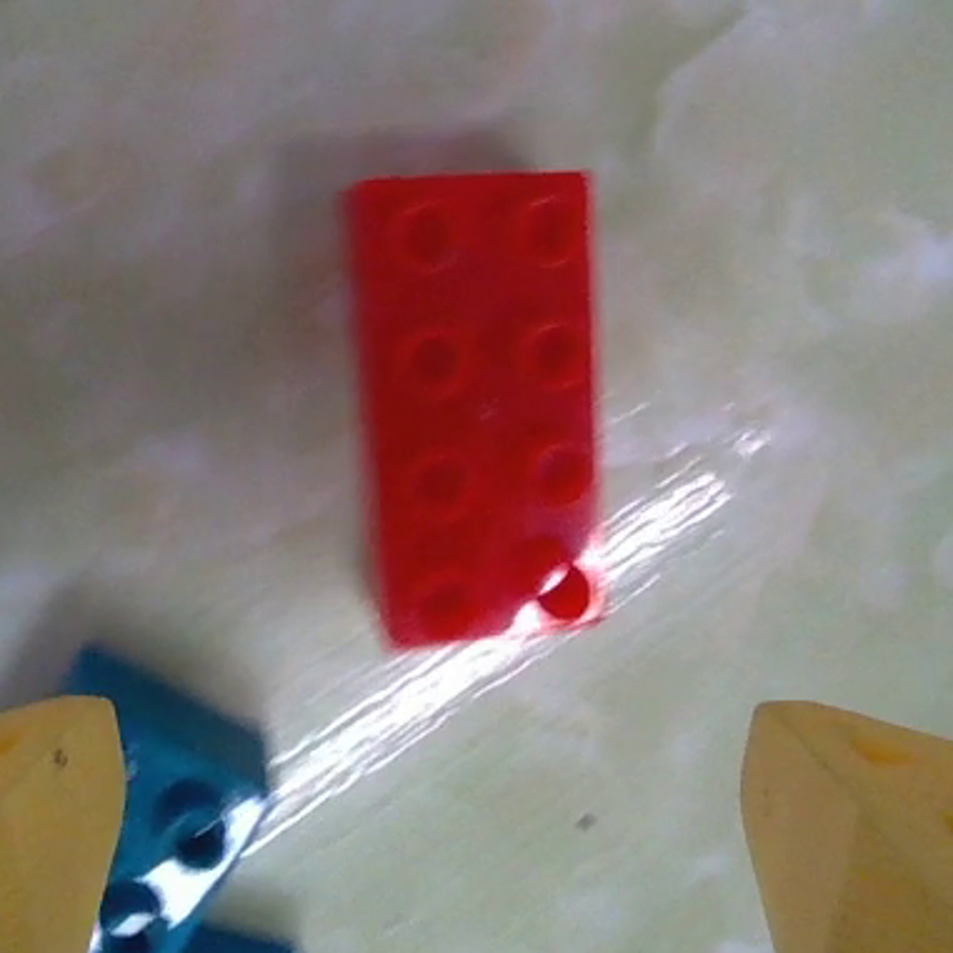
Query: Which way along the left-right axis of the frame is the hand from the loose blue brick located at (158, 766)?
Result: Right
Query: in this photo, which way does the loose red brick located at (471, 406) have to slide to end up at the loose blue brick located at (158, 766): right or left?
Result: Left
Query: Does a forward translation of 30 mm leave the gripper's fingertips short of the point level with the loose blue brick located at (158, 766)? Write 1 for yes and 0 for no.
Result: 0
Query: With the loose red brick located at (471, 406) as the fixed target, is the loose blue brick located at (158, 766) moved down or up in the image?
Result: Up
